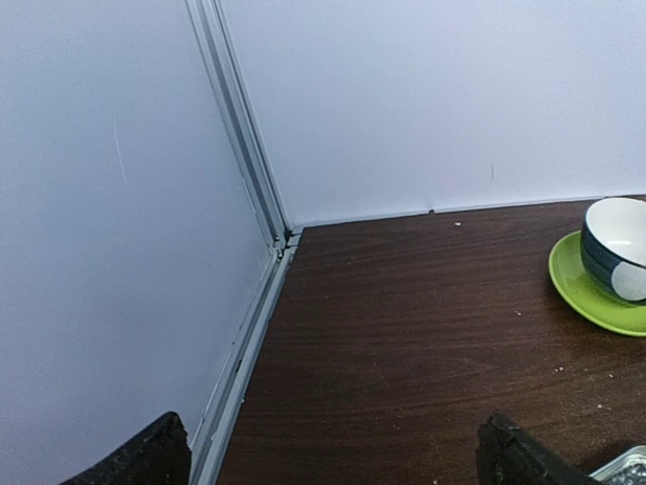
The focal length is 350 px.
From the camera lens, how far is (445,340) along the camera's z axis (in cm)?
27.0

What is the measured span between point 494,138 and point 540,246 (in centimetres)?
15.8

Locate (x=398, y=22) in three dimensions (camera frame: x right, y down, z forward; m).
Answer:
(0.088, -0.263, 0.360)

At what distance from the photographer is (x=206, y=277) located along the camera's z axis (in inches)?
13.53

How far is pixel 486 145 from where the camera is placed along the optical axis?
416 millimetres

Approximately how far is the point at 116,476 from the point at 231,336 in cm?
32.3

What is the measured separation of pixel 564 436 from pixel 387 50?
0.42 meters

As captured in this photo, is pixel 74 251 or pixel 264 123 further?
pixel 264 123

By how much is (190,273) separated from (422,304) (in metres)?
0.22

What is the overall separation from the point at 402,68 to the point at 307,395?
0.37m

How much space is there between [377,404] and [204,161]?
30.0 centimetres

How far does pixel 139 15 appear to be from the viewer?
26.0 centimetres

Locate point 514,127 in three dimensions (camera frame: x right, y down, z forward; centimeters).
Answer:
(24.7, -15.2, 39.5)

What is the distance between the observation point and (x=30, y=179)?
0.16 meters

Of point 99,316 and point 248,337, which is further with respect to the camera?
point 248,337

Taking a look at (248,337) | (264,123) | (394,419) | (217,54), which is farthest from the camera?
(264,123)

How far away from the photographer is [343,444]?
0.21 meters

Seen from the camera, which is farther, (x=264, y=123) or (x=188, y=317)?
(x=264, y=123)

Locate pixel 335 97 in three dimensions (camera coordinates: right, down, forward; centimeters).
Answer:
(1.5, -18.4, 42.3)

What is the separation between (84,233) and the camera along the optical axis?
0.20 metres

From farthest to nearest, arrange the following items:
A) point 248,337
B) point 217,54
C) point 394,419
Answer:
1. point 217,54
2. point 248,337
3. point 394,419

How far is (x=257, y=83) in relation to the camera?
43.0 centimetres

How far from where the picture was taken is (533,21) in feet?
1.05
